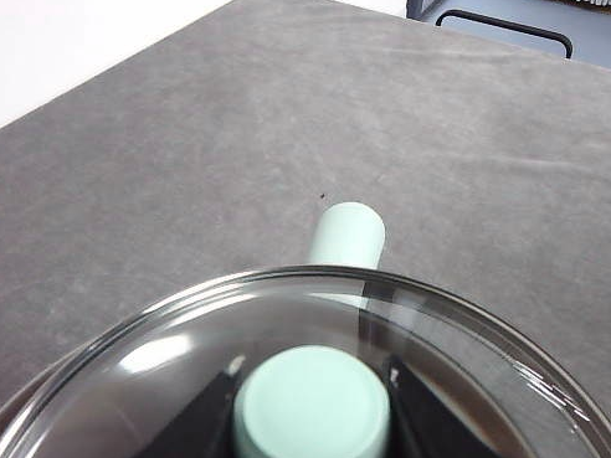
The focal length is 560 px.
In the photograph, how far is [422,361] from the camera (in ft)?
0.53

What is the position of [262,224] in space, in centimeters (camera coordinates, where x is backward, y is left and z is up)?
(-43.1, 3.3, 0.4)

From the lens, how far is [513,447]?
148mm

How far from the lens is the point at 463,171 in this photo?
487 millimetres

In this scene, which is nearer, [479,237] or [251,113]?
[479,237]

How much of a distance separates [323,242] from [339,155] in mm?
271

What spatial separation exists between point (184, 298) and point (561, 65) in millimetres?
613

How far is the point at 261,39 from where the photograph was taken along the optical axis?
0.67 meters

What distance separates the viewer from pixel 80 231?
417 mm

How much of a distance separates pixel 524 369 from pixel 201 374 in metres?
0.09

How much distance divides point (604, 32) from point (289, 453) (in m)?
2.96

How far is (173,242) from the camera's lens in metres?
0.41

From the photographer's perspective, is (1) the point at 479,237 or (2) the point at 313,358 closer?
(2) the point at 313,358

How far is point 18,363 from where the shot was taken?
332 mm

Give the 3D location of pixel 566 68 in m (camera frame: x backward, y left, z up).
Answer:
(-0.638, -0.294, 0.180)

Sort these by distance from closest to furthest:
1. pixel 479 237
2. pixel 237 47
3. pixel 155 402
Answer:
pixel 155 402
pixel 479 237
pixel 237 47

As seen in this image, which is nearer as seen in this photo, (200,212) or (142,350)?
(142,350)

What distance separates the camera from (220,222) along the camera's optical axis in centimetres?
43.1

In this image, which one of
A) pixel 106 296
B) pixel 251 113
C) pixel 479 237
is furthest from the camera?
pixel 251 113

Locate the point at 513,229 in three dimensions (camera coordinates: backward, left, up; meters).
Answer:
(-0.435, -0.161, 0.000)

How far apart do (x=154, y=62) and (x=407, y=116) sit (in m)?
0.28

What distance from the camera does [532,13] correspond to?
2714 mm

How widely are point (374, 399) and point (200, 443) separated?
1.28 inches
